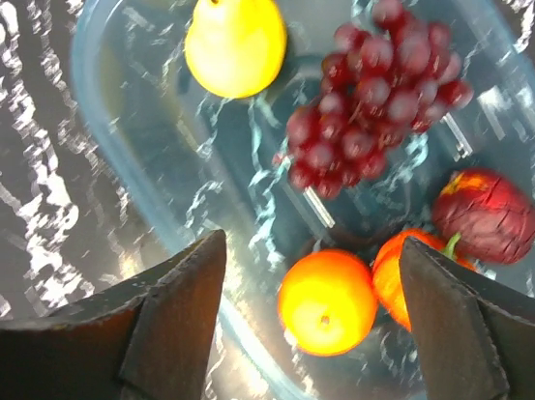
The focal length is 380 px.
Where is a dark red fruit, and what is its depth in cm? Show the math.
Pixel: (482, 208)
Opposite edges: (447, 184), (526, 253)
Apparent size = √((526 - 447)² + (253 - 184)²) = 105 px
True size ≈ 7.0 cm
Depth = focal length × true size / apparent size = 380 × 7.0 / 105 = 25.3 cm
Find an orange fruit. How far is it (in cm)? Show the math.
Pixel: (327, 304)
Opposite edges: (314, 253), (340, 353)
Apparent size = √((340 - 314)² + (353 - 253)²) = 103 px
True size ≈ 7.4 cm
Depth = focal length × true size / apparent size = 380 × 7.4 / 103 = 27.3 cm
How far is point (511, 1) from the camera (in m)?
0.29
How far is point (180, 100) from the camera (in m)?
0.32
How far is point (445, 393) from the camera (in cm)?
10.1
